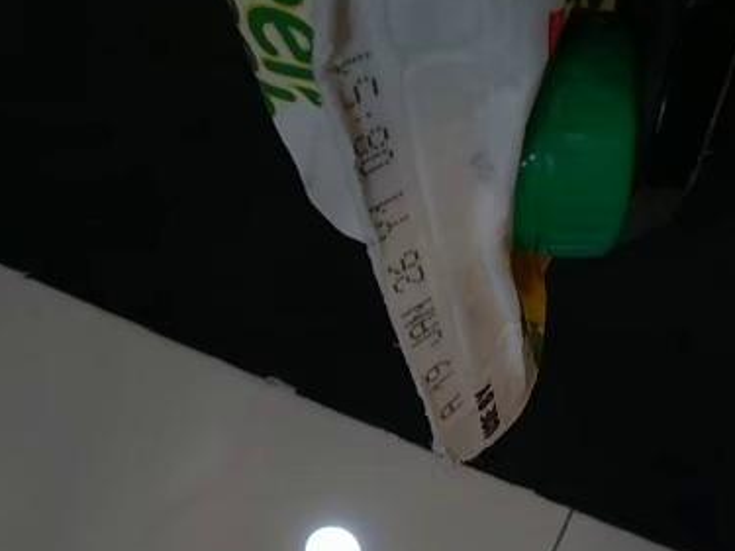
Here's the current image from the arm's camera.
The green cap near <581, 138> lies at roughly 7.4 centimetres from the camera.
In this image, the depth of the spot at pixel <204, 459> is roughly 70.0 centimetres.
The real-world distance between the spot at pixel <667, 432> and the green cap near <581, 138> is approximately 66.1 centimetres.
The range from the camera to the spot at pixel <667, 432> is 66.6 centimetres.
